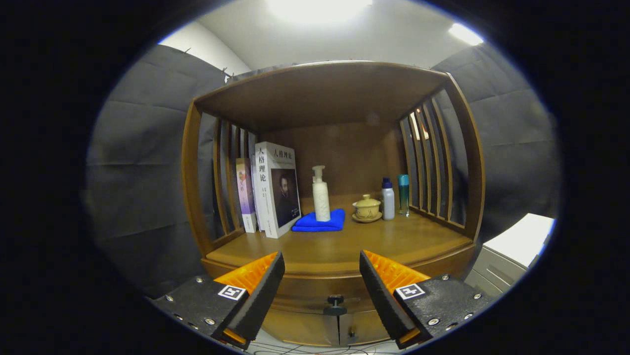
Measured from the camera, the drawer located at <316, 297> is 19.7 cm away.
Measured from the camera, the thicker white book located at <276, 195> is 39.7 cm away.
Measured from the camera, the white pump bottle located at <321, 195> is 45.1 cm away.
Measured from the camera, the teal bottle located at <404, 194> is 43.3 cm away.
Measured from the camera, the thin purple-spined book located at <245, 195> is 41.3 cm away.
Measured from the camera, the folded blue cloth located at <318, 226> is 40.6 cm away.
